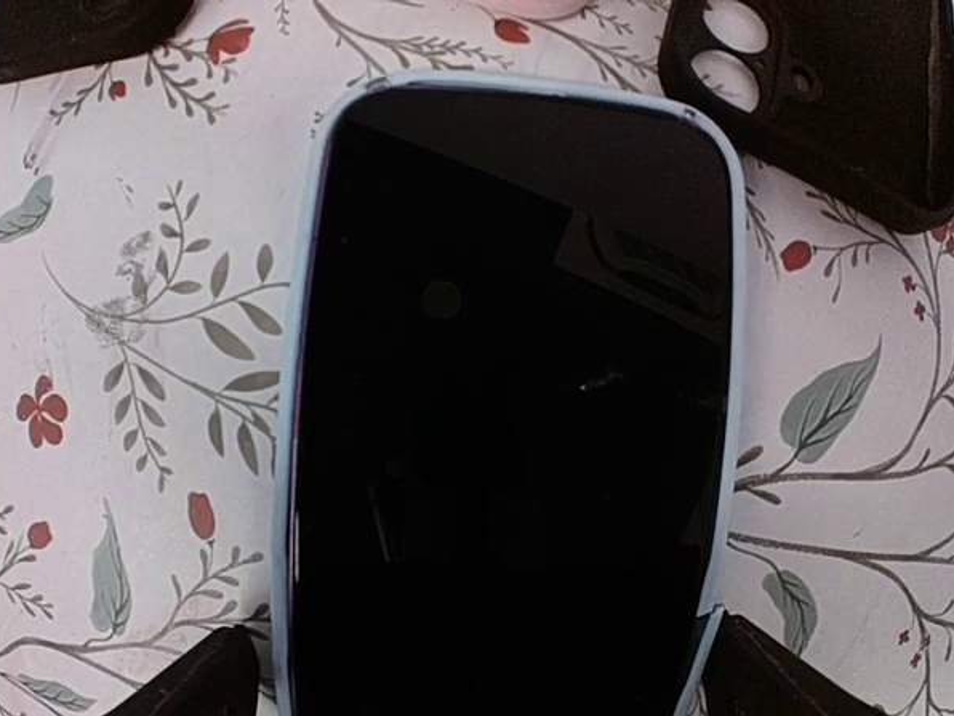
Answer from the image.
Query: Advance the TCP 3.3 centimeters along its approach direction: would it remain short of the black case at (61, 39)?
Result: Yep
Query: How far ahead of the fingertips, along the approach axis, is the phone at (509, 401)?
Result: 1.4 centimeters
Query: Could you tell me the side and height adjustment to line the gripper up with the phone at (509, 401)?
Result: 0.5 centimeters to the right; 4.8 centimeters up
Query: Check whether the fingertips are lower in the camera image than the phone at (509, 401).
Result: Yep
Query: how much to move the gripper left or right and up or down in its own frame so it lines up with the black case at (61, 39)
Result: 9.7 centimeters to the left; 12.3 centimeters up
